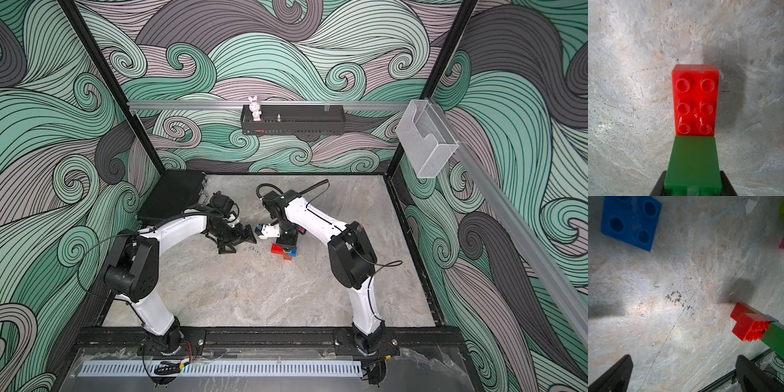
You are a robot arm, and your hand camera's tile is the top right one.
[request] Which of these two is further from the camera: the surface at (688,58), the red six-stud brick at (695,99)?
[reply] The surface at (688,58).
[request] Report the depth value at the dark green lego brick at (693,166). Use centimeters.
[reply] 8.4 cm.
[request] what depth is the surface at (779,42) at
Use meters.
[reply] 0.132 m.
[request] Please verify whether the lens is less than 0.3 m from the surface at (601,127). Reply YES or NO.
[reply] YES.
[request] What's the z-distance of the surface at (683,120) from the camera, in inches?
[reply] 4.1 in.
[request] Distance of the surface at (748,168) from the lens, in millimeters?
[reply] 205 mm.
